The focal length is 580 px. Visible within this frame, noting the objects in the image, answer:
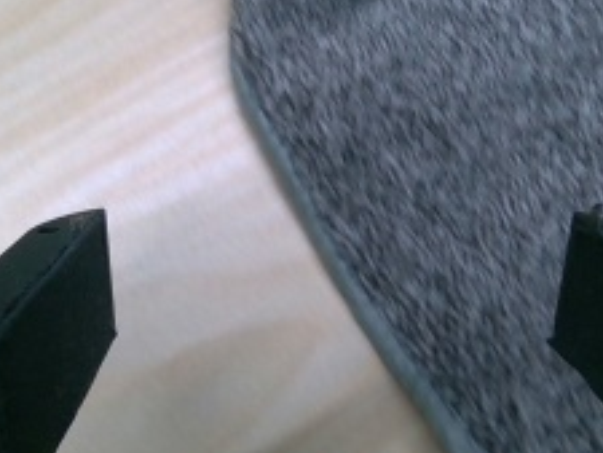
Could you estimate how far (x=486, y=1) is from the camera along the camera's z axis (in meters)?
0.17

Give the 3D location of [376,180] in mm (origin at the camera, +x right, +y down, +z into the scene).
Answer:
(18, -11, 144)

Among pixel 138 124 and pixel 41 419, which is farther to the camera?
pixel 138 124

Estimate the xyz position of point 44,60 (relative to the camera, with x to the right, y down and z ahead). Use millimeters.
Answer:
(-69, -44, 151)

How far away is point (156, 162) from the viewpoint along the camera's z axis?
143 millimetres

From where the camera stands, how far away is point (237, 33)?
0.16m

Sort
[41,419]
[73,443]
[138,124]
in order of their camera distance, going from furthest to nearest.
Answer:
[138,124], [73,443], [41,419]

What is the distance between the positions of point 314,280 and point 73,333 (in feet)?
0.21

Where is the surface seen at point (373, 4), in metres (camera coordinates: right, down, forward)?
(0.020, -0.063, 0.165)

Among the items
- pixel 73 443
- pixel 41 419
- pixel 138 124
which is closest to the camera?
pixel 41 419

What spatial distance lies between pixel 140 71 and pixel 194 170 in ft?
0.11

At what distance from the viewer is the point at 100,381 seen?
123 mm

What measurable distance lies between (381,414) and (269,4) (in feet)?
0.37

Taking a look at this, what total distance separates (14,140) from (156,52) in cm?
4.3

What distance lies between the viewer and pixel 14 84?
148mm

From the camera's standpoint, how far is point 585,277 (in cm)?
8.8

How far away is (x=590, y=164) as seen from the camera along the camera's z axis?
0.15 metres

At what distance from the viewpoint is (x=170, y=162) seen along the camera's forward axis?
0.469ft

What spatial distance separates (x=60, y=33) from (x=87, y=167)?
0.139ft

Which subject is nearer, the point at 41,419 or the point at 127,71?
the point at 41,419

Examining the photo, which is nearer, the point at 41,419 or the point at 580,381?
the point at 41,419

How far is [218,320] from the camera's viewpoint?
0.426ft

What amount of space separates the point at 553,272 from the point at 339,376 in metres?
0.06
